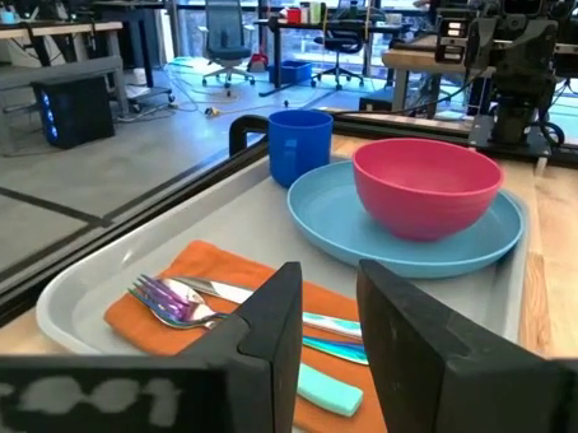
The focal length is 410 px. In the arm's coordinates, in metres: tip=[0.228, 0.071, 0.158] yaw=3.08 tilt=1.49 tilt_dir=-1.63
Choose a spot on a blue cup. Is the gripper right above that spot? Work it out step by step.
Blue cup: pixel (297, 138)
Spot straight below the gripper: below the picture
Offset right in the picture: about -0.010 m
Offset up in the picture: about 0.414 m
Picture right, in the arm's axes = (cos(yaw), sin(yaw)) = (cos(3.08), sin(3.08)) = (-0.998, 0.062)
Picture up, in the arm's axes = (-sin(yaw), cos(yaw)) = (-0.062, -0.998)
Move = offset right * picture right + offset up * picture up = -0.010 * (-0.998, 0.062) + 0.414 * (-0.062, -0.998) = (-0.016, -0.414) m
Goal = tip + move = (0.228, 0.071) + (-0.016, -0.414) = (0.212, -0.343) m
Length of the move = sqrt((-0.016)^2 + (-0.414)^2) = 0.414 m
Lined up (within 0.02 m)? 0.414 >= 0.02, so no
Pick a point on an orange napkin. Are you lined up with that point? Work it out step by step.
Orange napkin: pixel (206, 261)
Spot straight below the gripper: below the picture
Offset right in the picture: about -0.090 m
Offset up in the picture: about 0.234 m
Picture right, in the arm's axes = (cos(yaw), sin(yaw)) = (cos(3.08), sin(3.08)) = (-0.998, 0.062)
Picture up, in the arm's axes = (-sin(yaw), cos(yaw)) = (-0.062, -0.998)
Move = offset right * picture right + offset up * picture up = -0.090 * (-0.998, 0.062) + 0.234 * (-0.062, -0.998) = (0.075, -0.239) m
Goal = tip + move = (0.228, 0.071) + (0.075, -0.239) = (0.303, -0.168) m
Length of the move = sqrt(0.075^2 + (-0.239)^2) = 0.250 m
Lined up (within 0.02 m)? 0.250 >= 0.02, so no
